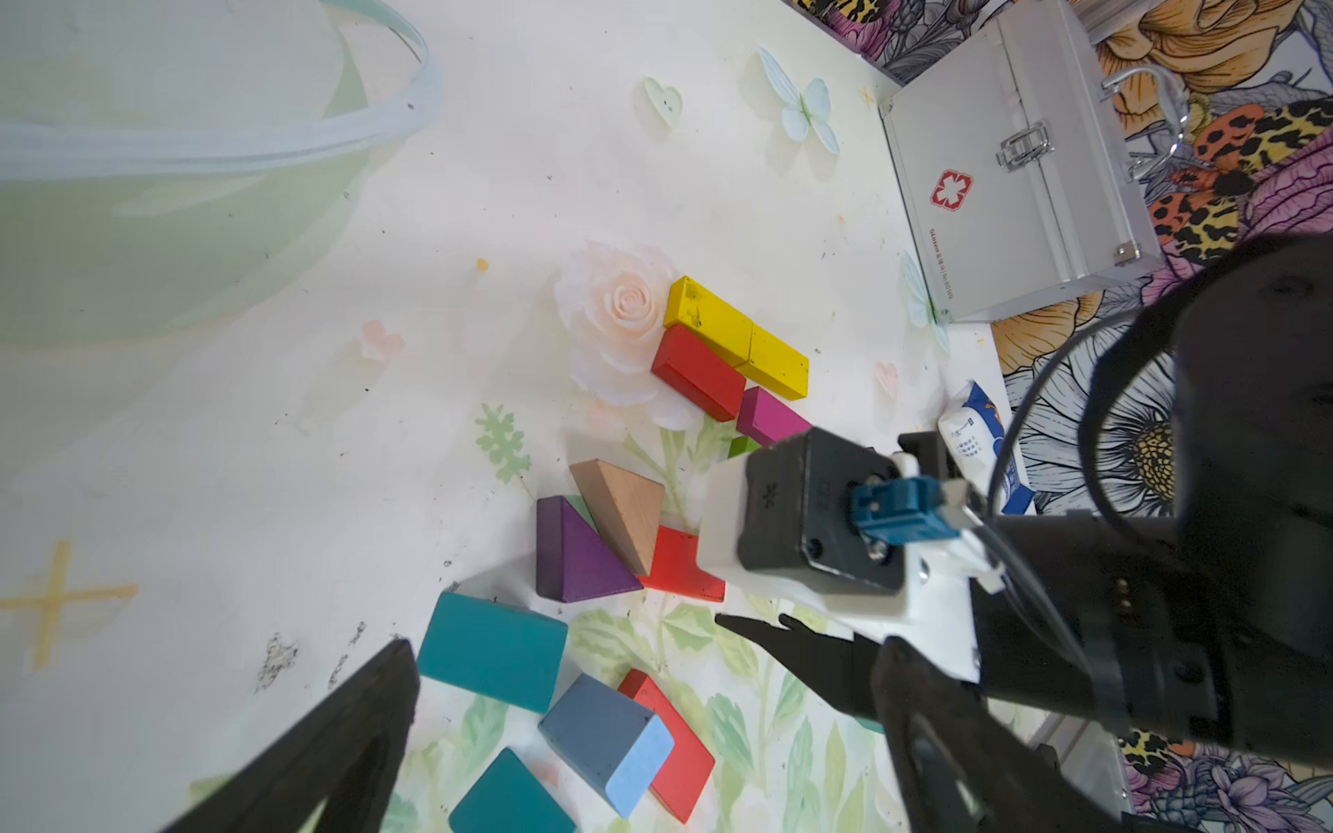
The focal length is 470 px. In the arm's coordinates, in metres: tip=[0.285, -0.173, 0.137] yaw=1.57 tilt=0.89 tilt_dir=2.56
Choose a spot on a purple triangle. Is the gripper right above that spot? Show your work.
Purple triangle: pixel (580, 570)
Where the gripper would land: (491, 595)
Offset right in the image ≈ 0.033 m
Offset up in the image ≈ 0.009 m
Image right, in the arm's axes = (cos(yaw), sin(yaw)) = (cos(1.57), sin(1.57)) = (0.001, 1.000)
Image up, in the arm's axes = (-sin(yaw), cos(yaw)) = (-1.000, 0.001)
Move = offset right × image right + offset up × image up = 0.033 × (0.001, 1.000) + 0.009 × (-1.000, 0.001) = (-0.009, 0.033) m
Target = tip + move = (0.285, -0.173) + (-0.009, 0.033) = (0.276, -0.140) m
Length of the move = √((-0.009)² + 0.033²) = 0.034 m
Lined up (within 0.02 m)? 0.034 ≥ 0.02, so no
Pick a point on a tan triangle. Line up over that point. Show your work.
Tan triangle: pixel (622, 498)
Where the gripper would land: (491, 595)
Offset right in the image ≈ 0.054 m
Offset up in the image ≈ 0.038 m
Image right, in the arm's axes = (cos(yaw), sin(yaw)) = (cos(1.57), sin(1.57)) = (0.001, 1.000)
Image up, in the arm's axes = (-sin(yaw), cos(yaw)) = (-1.000, 0.001)
Move = offset right × image right + offset up × image up = 0.054 × (0.001, 1.000) + 0.038 × (-1.000, 0.001) = (-0.038, 0.054) m
Target = tip + move = (0.285, -0.173) + (-0.038, 0.054) = (0.247, -0.119) m
Length of the move = √((-0.038)² + 0.054²) = 0.066 m
Lined up before the move (within 0.02 m)? 0.066 ≥ 0.02, so no
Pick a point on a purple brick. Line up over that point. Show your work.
Purple brick: pixel (766, 421)
Where the gripper would land: (491, 595)
Offset right in the image ≈ 0.173 m
Offset up in the image ≈ 0.089 m
Image right, in the arm's axes = (cos(yaw), sin(yaw)) = (cos(1.57), sin(1.57)) = (0.001, 1.000)
Image up, in the arm's axes = (-sin(yaw), cos(yaw)) = (-1.000, 0.001)
Move = offset right × image right + offset up × image up = 0.173 × (0.001, 1.000) + 0.089 × (-1.000, 0.001) = (-0.089, 0.173) m
Target = tip + move = (0.285, -0.173) + (-0.089, 0.173) = (0.196, 0.000) m
Length of the move = √((-0.089)² + 0.173²) = 0.195 m
Lined up before the move (within 0.02 m)? 0.195 ≥ 0.02, so no
